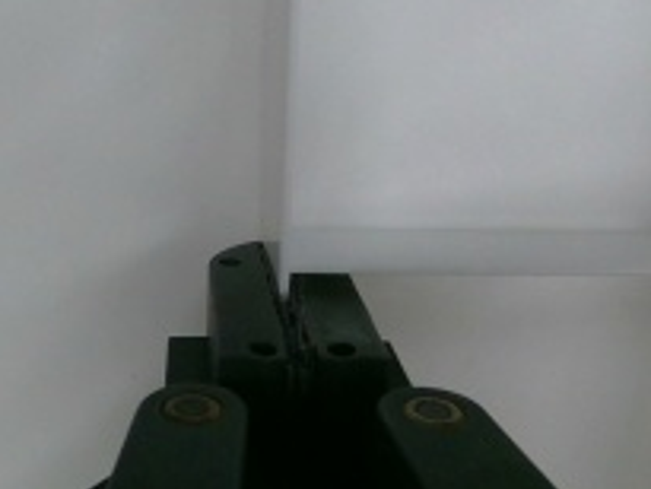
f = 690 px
Q: Estimate depth: the surface at [26, 452].
(1) 12 cm (2) 18 cm (3) 8 cm
A: 2
Q: What's the distance to the surface at [601, 306] from the camera position?
(1) 12 cm (2) 19 cm
A: 2
Q: Let me know the depth of the surface at [195, 192].
(1) 35 cm (2) 17 cm
A: 2
